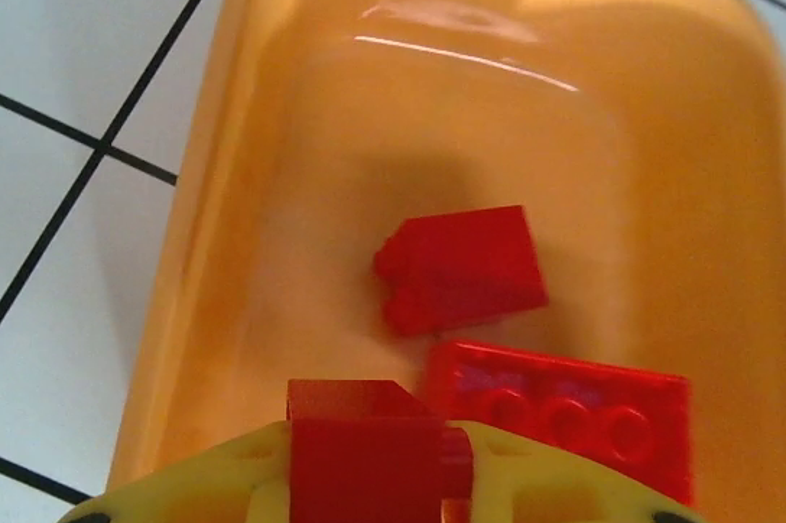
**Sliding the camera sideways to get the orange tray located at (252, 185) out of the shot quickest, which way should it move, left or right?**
right

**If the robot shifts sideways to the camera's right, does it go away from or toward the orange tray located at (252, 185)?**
away from

